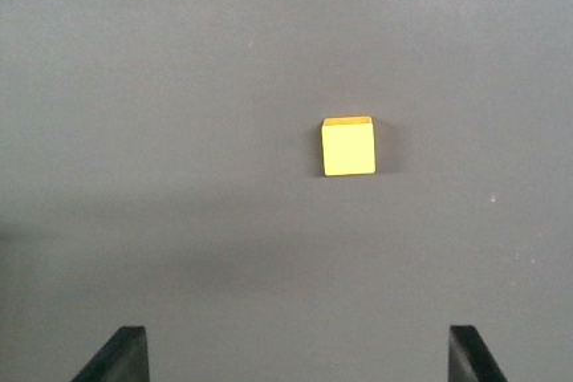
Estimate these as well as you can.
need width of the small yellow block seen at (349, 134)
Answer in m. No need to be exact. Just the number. 0.05
